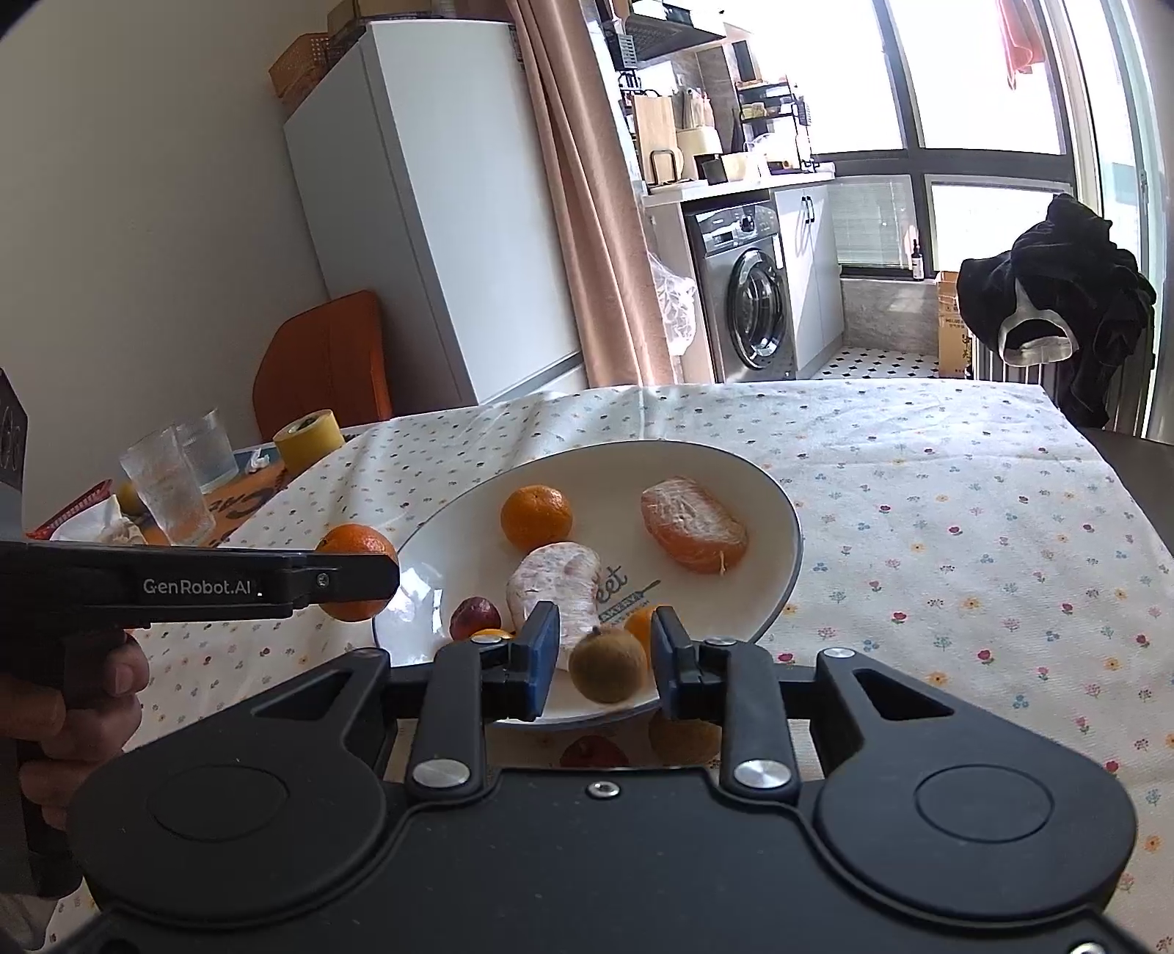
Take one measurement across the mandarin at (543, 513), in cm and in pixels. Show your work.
Actual size ≈ 4.2 cm
Endpoints: (501, 528), (569, 505)
Apparent size = √((569 − 501)² + (528 − 505)²) = 72 px
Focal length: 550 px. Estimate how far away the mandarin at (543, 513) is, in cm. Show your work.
Distance from the camera = focal length × actual size ÷ apparent size = 550 × 4.2 ÷ 72 = 32.1 cm
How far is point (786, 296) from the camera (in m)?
1.997
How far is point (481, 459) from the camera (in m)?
0.474
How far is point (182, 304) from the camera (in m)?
0.999
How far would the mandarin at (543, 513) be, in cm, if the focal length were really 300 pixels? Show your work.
Distance from the camera = focal length × actual size ÷ apparent size = 300 × 4.2 ÷ 72 = 17.5 cm
